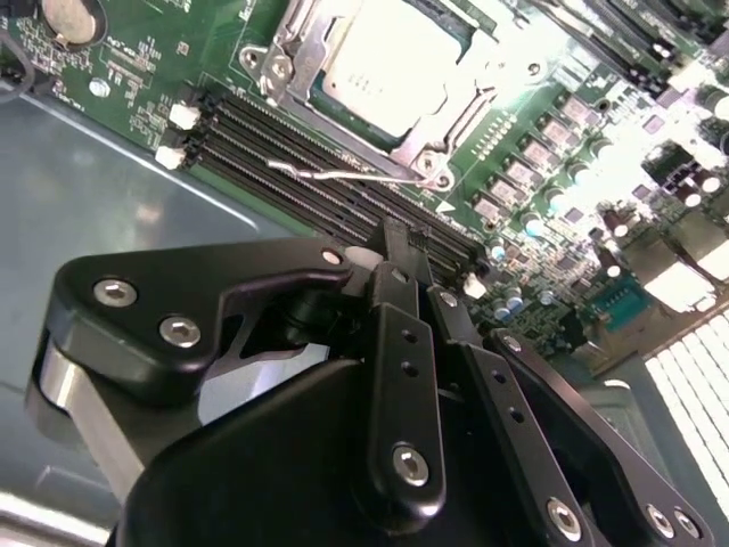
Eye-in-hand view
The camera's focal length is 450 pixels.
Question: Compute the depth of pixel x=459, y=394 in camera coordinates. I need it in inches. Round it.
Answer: Roughly 4 in.

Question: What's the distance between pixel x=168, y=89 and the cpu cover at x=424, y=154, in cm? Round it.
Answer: Roughly 11 cm.

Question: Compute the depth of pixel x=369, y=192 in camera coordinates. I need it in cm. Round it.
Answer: Roughly 20 cm.

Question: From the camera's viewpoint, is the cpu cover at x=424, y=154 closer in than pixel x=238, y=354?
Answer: No.

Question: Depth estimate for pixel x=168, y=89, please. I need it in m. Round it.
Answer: Roughly 0.19 m.

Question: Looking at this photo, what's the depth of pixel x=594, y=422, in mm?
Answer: Roughly 98 mm.

